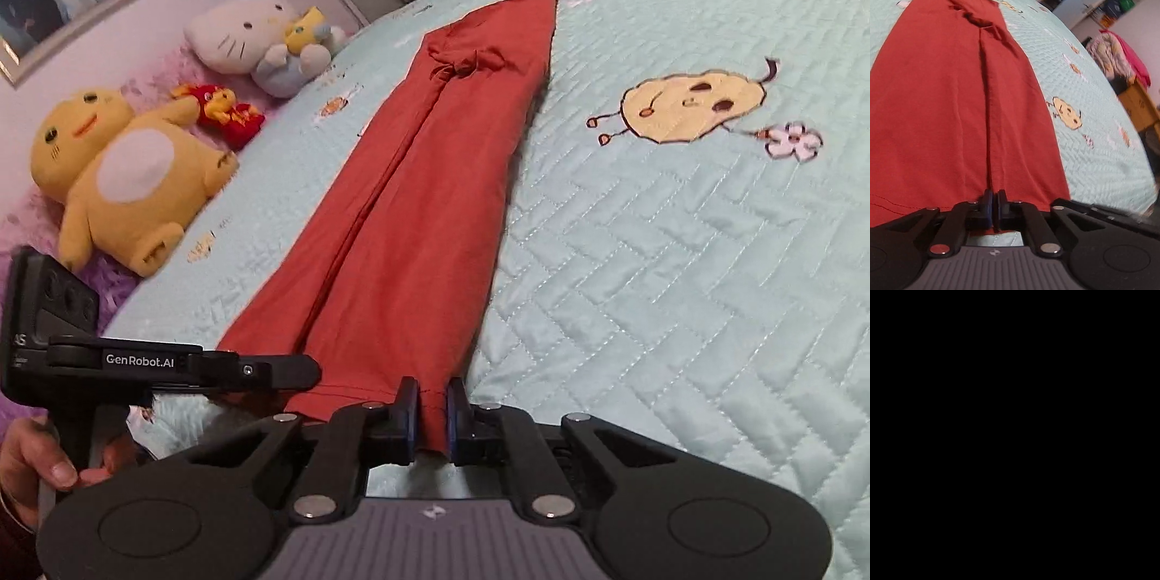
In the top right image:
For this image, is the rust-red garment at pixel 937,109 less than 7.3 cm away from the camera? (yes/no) No
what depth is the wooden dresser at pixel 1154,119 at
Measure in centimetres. 128.5
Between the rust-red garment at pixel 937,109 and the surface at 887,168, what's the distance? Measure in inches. 3.1
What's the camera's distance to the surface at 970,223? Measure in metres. 0.091
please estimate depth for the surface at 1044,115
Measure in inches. 10.5
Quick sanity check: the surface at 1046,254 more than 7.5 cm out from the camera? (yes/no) No
